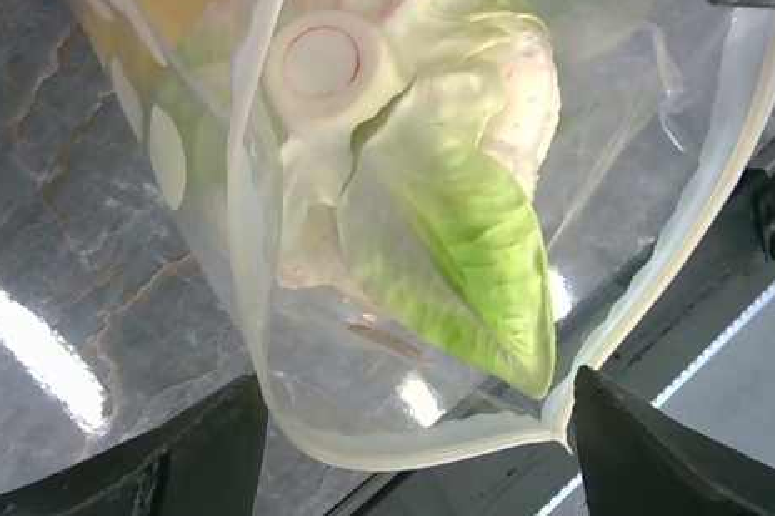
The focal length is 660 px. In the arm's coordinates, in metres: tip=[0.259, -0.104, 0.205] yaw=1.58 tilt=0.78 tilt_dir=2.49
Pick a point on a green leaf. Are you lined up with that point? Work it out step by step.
Green leaf: at (440, 237)
Going straight down, the gripper lands at: (206, 244)
Gap right in the image ~ 0.014 m
Gap up in the image ~ 0.032 m
Image right, in the arm's axes = (cos(yaw), sin(yaw)) = (cos(1.58), sin(1.58)) = (-0.009, 1.000)
Image up, in the arm's axes = (-sin(yaw), cos(yaw)) = (-1.000, -0.009)
Move = gap right * image right + gap up * image up = 0.014 * (-0.009, 1.000) + 0.032 * (-1.000, -0.009) = (-0.032, 0.014) m
New position = tip + move = (0.259, -0.104) + (-0.032, 0.014) = (0.227, -0.090) m
Length of the move = sqrt((-0.032)**2 + 0.014**2) = 0.035 m
Lined up (within 0.02 m)? 0.035 >= 0.02, so no
